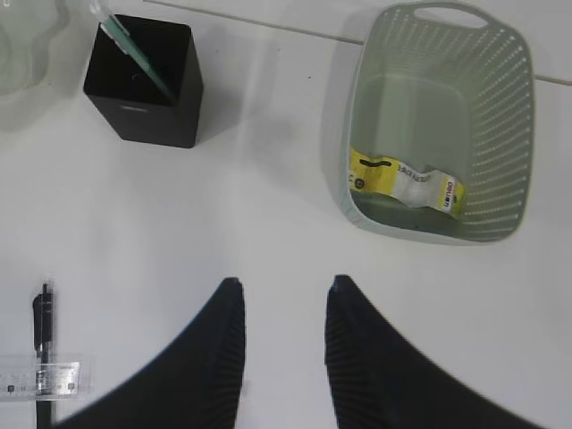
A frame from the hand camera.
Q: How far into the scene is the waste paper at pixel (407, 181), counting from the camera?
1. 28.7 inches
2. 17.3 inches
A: 2. 17.3 inches
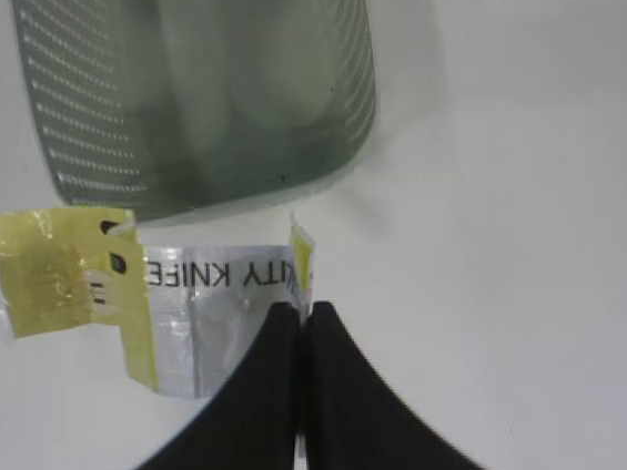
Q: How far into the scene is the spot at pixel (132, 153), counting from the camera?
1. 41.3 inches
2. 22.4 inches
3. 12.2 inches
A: 3. 12.2 inches
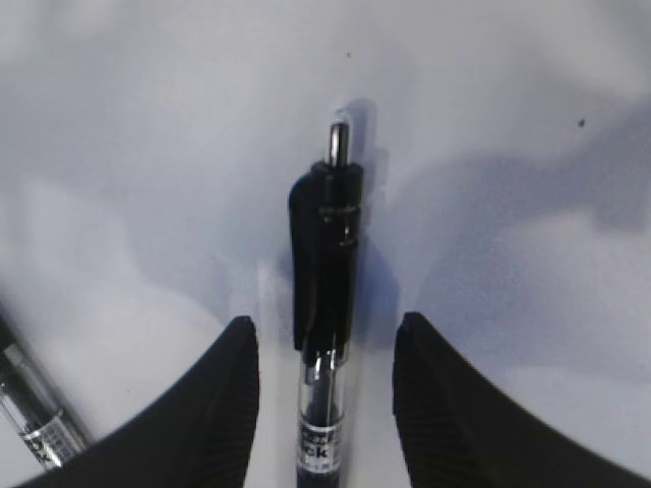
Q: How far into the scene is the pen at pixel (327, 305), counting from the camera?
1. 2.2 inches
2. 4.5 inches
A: 2. 4.5 inches
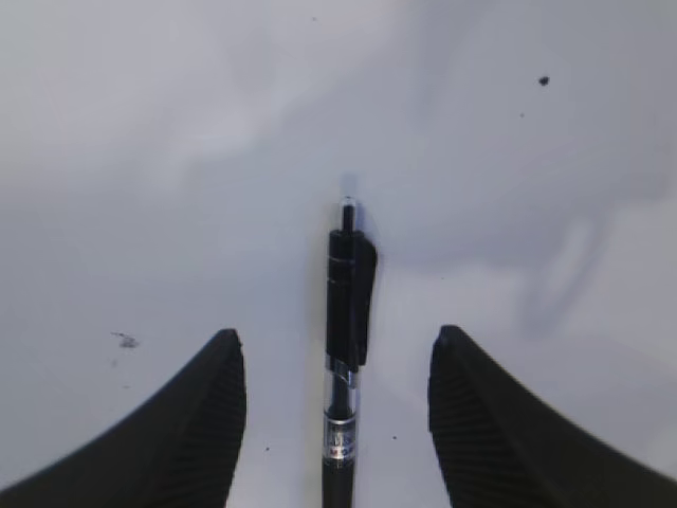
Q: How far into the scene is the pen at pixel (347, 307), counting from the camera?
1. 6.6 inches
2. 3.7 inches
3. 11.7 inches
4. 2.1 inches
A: 1. 6.6 inches
